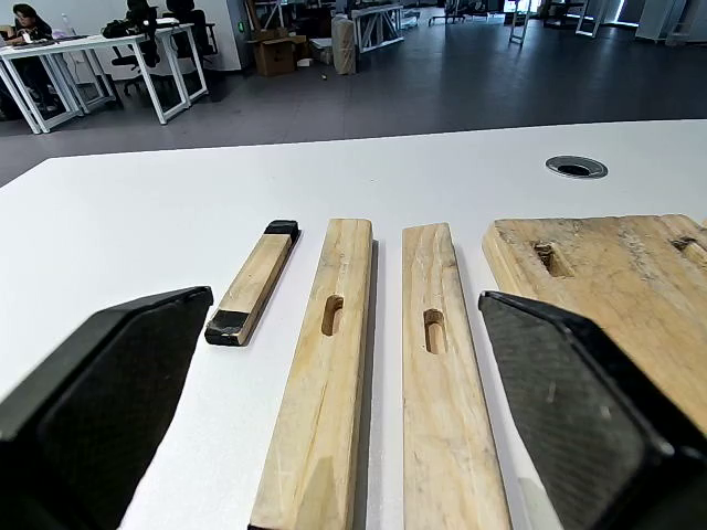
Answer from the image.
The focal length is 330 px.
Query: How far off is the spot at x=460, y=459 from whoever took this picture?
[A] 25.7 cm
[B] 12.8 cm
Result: B
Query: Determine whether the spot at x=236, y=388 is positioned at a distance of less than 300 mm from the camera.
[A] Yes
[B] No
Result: A
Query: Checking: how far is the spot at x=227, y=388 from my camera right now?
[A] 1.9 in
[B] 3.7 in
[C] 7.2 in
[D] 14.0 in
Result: C
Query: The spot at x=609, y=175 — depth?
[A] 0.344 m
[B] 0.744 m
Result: A
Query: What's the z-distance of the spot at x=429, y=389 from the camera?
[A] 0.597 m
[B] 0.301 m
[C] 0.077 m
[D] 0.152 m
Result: D
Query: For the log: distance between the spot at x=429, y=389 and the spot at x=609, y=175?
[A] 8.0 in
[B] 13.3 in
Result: B
